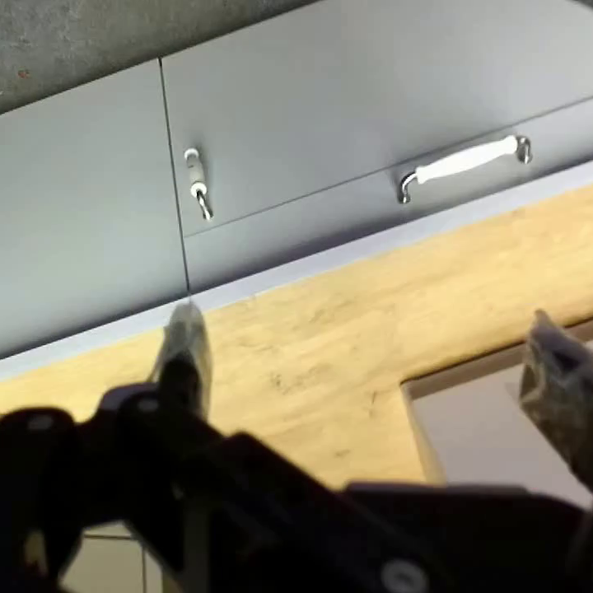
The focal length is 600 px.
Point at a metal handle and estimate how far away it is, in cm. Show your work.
Position in the image: (468, 159)
Edge pixels: (400, 188), (530, 145)
Apparent size = sqrt((530 - 400)**2 + (188 - 145)**2) = 137 px
Real size ~ 13.1 cm
Distance = focal length * real size / apparent size = 600 * 13.1 / 137 = 57.4 cm
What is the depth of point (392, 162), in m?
0.671
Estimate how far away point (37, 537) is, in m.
0.082
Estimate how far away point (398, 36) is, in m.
0.876
